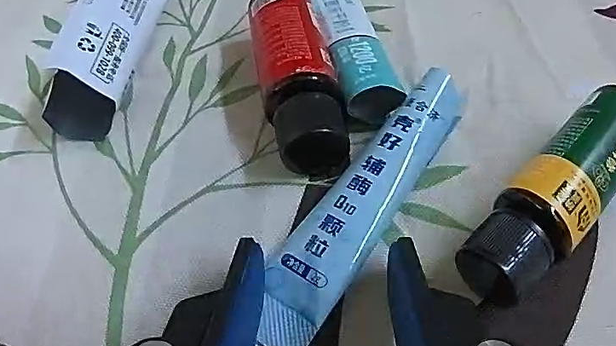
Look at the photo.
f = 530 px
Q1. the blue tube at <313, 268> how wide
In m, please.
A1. around 0.016 metres

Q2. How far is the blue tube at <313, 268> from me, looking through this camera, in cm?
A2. around 11.9 centimetres

